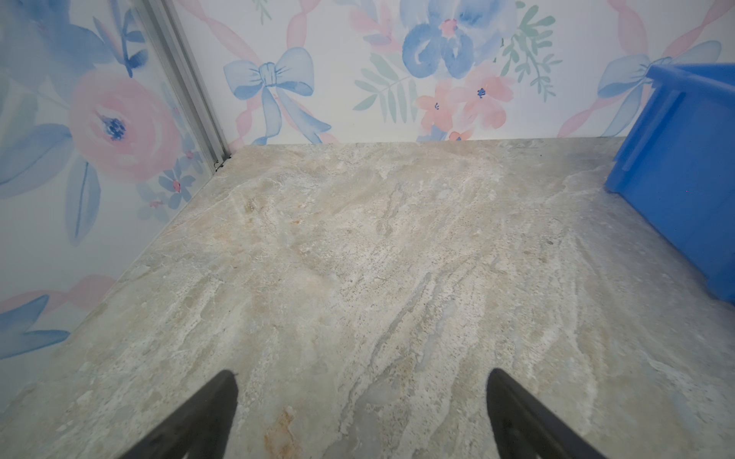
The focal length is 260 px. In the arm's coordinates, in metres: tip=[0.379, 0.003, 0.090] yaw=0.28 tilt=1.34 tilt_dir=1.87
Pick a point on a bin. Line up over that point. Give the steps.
Bin: pixel (659, 174)
Where the gripper would land: (374, 439)
Error right in the picture ~ 0.269 m
Error up in the picture ~ 0.171 m
Picture right, in the arm's axes = (cos(yaw), sin(yaw)) = (cos(0.28), sin(0.28)) = (0.961, 0.276)
Picture up, in the arm's axes = (-sin(yaw), cos(yaw)) = (-0.276, 0.961)
Move = error right * picture right + error up * picture up = 0.269 * (0.961, 0.276) + 0.171 * (-0.276, 0.961) = (0.211, 0.239) m
Goal = tip + move = (0.379, 0.003) + (0.211, 0.239) = (0.590, 0.242) m
Distance to move = sqrt(0.211**2 + 0.239**2) = 0.319 m
Lined up already (within 0.02 m)? 0.319 >= 0.02, so no
